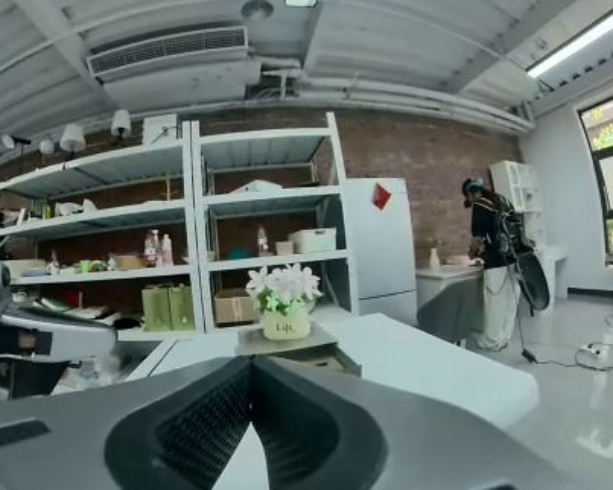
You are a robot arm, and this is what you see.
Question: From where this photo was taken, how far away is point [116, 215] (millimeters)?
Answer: About 1158 mm

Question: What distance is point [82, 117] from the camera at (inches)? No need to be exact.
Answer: About 65 in

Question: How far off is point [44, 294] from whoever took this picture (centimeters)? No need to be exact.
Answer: About 135 cm

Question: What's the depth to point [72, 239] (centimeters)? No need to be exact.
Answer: About 151 cm

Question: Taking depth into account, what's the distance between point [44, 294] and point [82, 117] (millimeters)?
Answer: About 2078 mm

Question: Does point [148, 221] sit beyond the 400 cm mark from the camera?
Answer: Nope

